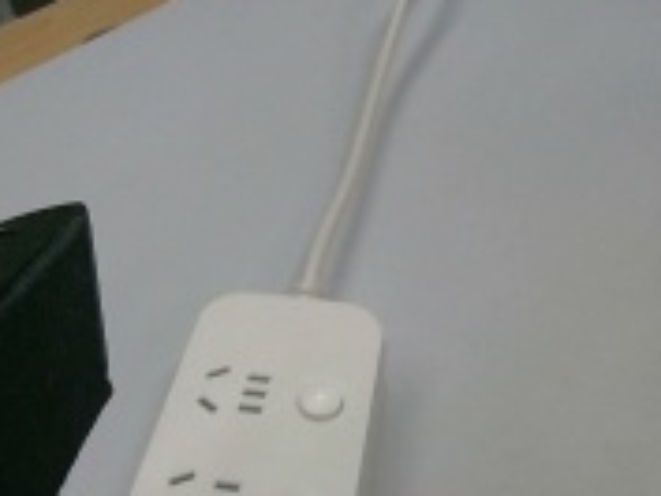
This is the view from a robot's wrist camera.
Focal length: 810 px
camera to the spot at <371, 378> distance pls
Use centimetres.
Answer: Somewhere near 27.3 cm.
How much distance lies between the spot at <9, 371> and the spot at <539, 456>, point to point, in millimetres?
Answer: I'd say 235 mm.
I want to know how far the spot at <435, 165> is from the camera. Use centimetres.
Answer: I'd say 41.4 cm.
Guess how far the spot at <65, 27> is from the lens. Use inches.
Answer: About 22.1 in.
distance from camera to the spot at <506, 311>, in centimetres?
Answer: About 33.6 cm from the camera.
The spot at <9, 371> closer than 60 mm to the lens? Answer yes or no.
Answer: no
